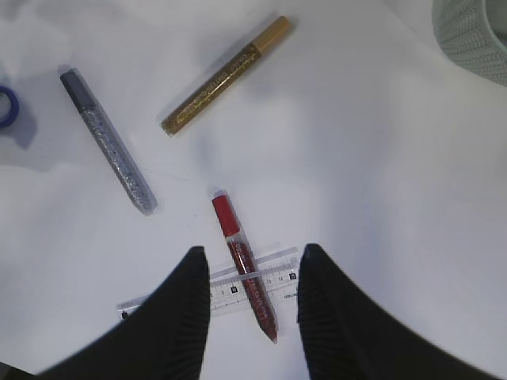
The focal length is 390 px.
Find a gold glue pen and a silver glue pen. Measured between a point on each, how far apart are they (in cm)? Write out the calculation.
Gold glue pen: at (273, 33), depth ≈ 30.4 cm
Silver glue pen: at (96, 119), depth ≈ 31.5 cm
Offset in the image plane ≈ 15.6 cm
Depth offset = 31.5 − 30.4 = 1.1 cm
Straight-line distance = √(offset in the image plane² + depth offset²) = √(15.6² + 1.1²) = 15.6 cm
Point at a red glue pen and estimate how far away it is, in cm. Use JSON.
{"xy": [233, 233], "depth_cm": 31.9}
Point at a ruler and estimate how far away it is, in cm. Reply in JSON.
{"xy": [279, 267], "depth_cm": 32.3}
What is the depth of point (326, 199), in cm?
32.3
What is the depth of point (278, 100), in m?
0.318
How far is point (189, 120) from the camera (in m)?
0.317
